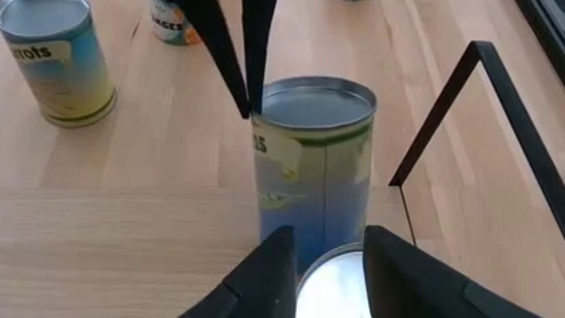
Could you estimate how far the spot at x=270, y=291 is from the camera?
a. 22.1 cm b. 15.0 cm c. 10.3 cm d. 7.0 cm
d
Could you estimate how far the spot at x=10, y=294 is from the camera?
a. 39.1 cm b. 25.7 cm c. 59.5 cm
b
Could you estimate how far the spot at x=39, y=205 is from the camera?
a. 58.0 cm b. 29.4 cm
b
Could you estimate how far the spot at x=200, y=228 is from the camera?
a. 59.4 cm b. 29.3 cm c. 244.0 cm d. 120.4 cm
b
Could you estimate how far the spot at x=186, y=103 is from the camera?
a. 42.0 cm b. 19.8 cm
a
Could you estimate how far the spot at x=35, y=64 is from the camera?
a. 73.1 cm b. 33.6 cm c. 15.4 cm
b
